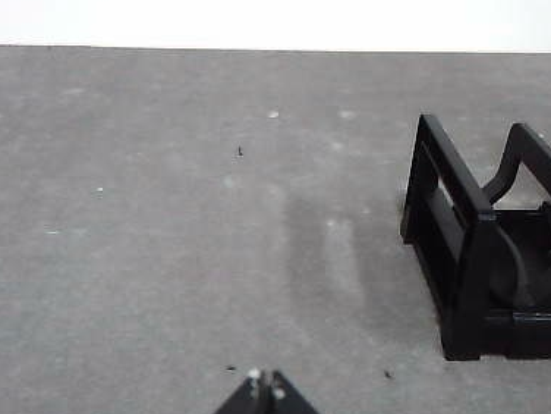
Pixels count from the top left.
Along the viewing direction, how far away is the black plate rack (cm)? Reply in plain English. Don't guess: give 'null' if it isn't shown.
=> Around 31.7 centimetres.
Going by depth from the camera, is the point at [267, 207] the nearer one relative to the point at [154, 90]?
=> yep
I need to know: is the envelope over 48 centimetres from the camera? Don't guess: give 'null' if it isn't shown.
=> null
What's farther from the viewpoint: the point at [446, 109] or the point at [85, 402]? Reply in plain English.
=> That would be the point at [446, 109].
